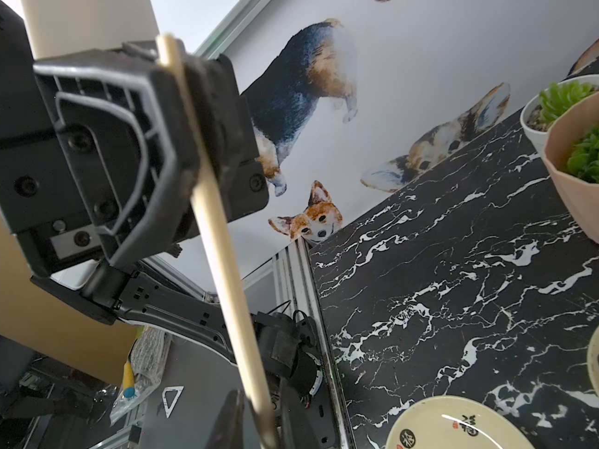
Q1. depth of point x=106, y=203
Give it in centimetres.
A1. 9.5 cm.

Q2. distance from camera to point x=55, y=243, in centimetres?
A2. 10.4 cm.

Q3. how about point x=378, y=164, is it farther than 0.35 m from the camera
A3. Yes.

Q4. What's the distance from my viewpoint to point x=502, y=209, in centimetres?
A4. 49.0 cm.

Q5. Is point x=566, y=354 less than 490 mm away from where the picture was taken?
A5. Yes.

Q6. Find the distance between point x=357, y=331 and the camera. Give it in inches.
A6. 20.0 in.

